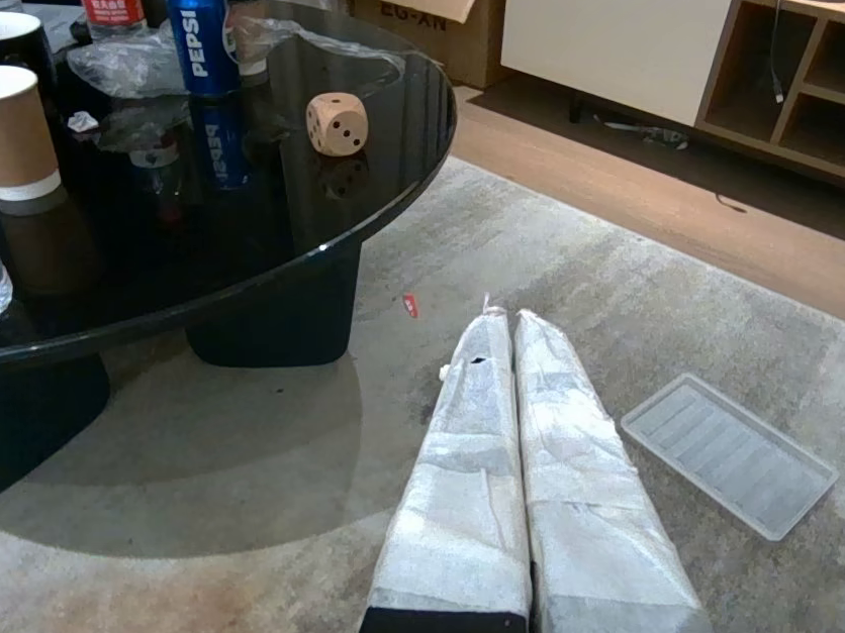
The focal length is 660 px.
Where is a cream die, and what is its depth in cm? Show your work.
Location: (338, 122)
Opposite edges: (337, 92), (337, 156)
Size in the image = 156 - 92 = 64 px
Physical size ≈ 6.2 cm
Depth = focal length · physical size / size in the image = 660 · 6.2 / 64 = 63.9 cm
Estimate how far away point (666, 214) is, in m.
1.481
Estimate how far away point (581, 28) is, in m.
1.645
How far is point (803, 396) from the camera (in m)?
1.059
